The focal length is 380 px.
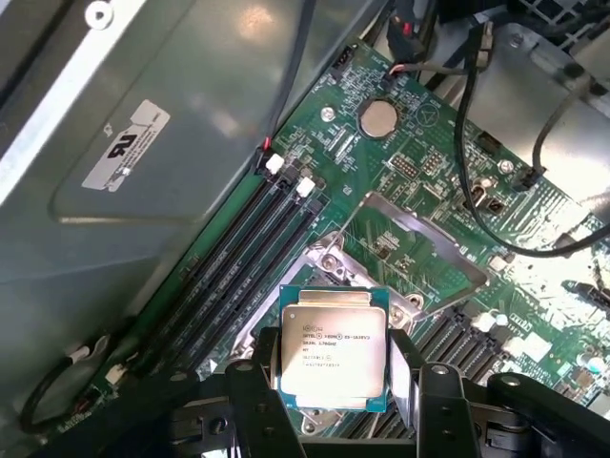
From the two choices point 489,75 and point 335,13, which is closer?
point 335,13

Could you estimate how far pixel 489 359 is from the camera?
0.20m

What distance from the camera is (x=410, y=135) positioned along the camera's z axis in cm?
20.9

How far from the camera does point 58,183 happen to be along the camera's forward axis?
0.309 ft

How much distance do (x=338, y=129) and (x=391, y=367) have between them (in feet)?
0.43

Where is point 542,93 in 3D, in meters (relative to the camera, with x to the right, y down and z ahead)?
(0.139, -0.081, 0.216)

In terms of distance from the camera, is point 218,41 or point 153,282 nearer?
point 218,41

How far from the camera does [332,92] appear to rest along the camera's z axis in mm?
213

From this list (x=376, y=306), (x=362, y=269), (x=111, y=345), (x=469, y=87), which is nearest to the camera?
(x=376, y=306)

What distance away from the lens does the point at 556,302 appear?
0.20 m

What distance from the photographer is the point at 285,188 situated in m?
0.20

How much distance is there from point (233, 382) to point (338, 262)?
4.72 inches

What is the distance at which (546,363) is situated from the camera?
0.674ft

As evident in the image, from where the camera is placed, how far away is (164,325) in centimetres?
22.3

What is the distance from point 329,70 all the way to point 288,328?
147 millimetres

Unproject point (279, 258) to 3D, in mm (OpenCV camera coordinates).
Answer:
(-14, 14, 214)

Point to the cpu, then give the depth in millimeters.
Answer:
[335, 349], 140 millimeters

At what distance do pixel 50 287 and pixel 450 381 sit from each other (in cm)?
13.0
